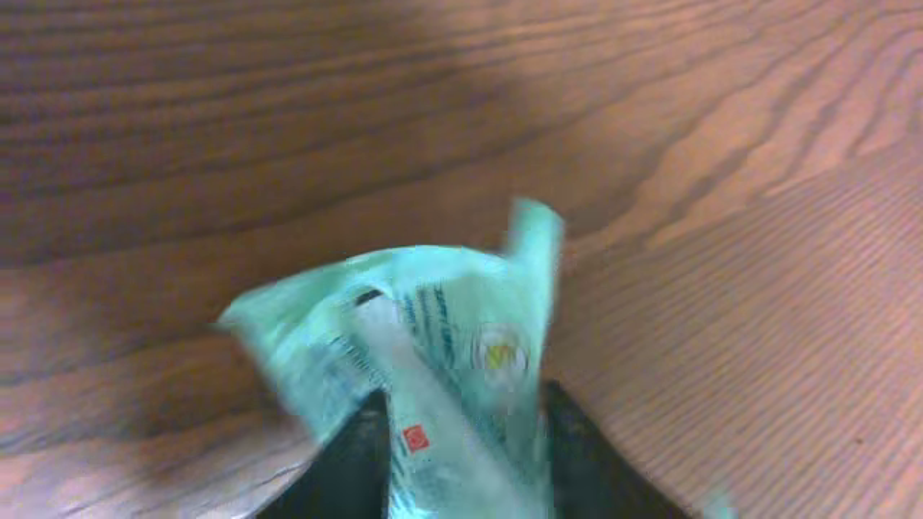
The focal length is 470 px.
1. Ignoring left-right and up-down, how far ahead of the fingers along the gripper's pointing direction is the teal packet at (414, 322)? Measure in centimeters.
4.0 centimeters
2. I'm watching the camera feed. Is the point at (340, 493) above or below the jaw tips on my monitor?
below
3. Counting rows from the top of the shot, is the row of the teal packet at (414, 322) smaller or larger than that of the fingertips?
smaller
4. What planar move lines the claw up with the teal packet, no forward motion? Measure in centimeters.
left: 1.2 centimeters, then up: 0.0 centimeters
